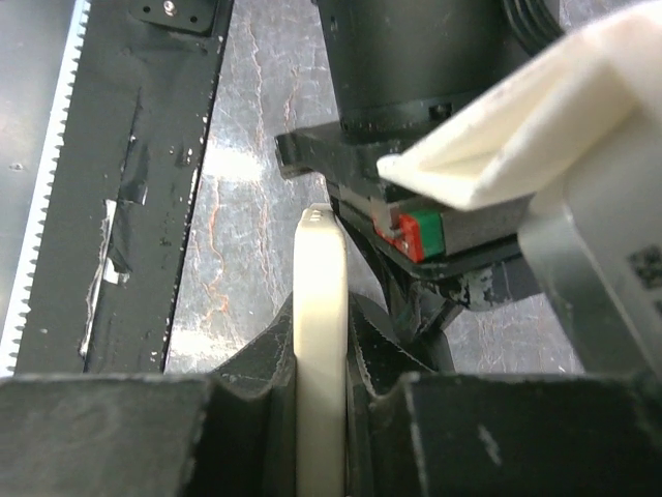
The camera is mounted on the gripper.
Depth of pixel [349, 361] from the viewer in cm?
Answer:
8.9 cm
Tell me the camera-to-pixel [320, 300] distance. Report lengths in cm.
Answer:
8.7 cm
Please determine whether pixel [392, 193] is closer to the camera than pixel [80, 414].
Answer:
nope
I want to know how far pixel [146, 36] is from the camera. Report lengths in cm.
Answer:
35.0 cm
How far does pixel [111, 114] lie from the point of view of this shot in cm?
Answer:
34.3 cm
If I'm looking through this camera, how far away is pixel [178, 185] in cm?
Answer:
34.7 cm
